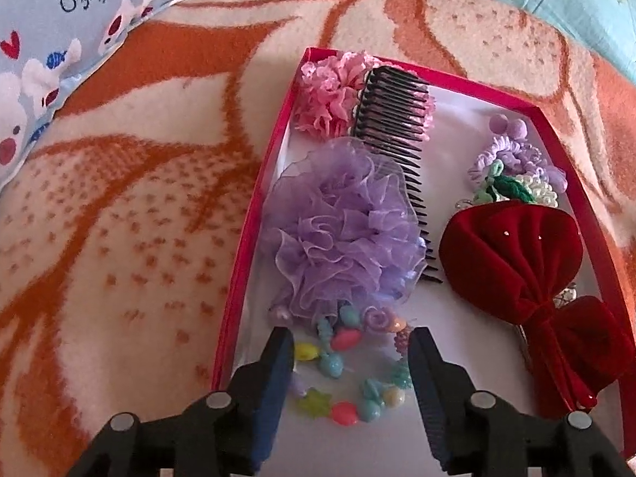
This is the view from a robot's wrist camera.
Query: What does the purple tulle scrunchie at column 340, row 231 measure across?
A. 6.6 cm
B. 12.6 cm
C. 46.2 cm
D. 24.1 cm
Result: A
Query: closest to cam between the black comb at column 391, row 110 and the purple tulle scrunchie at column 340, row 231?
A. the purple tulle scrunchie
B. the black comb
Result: A
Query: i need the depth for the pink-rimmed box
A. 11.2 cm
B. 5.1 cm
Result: A
